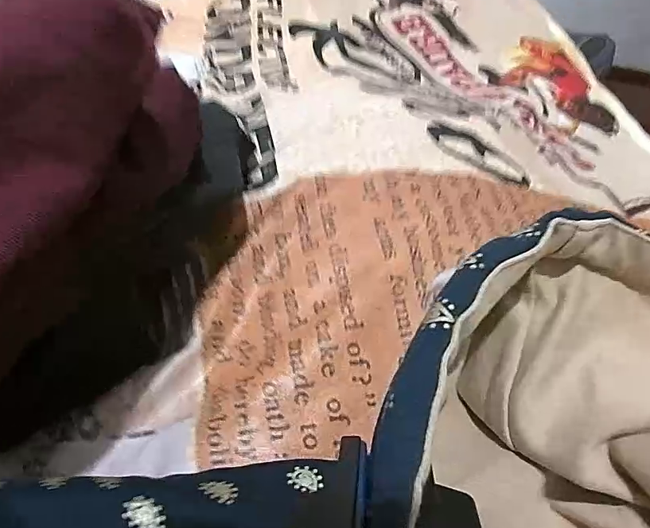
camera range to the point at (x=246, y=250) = 8in
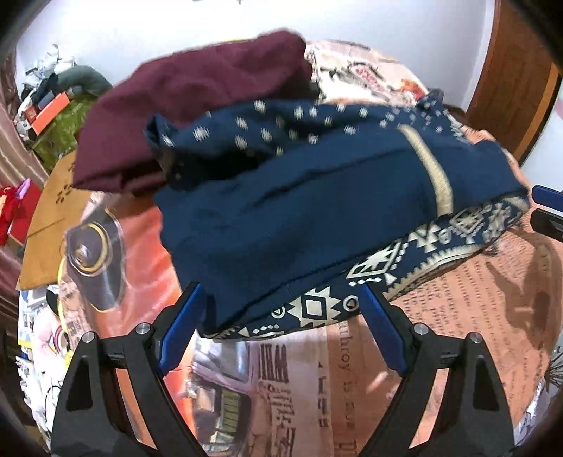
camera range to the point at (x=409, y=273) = 5in
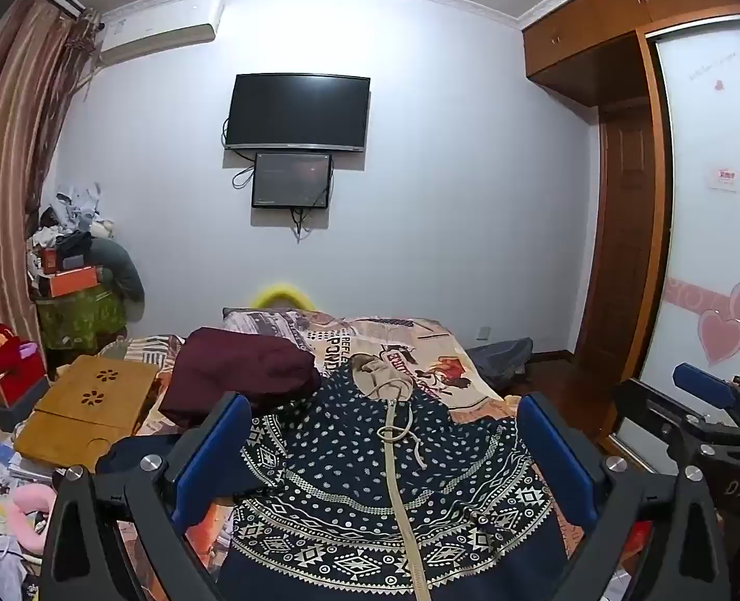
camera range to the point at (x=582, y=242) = 78in
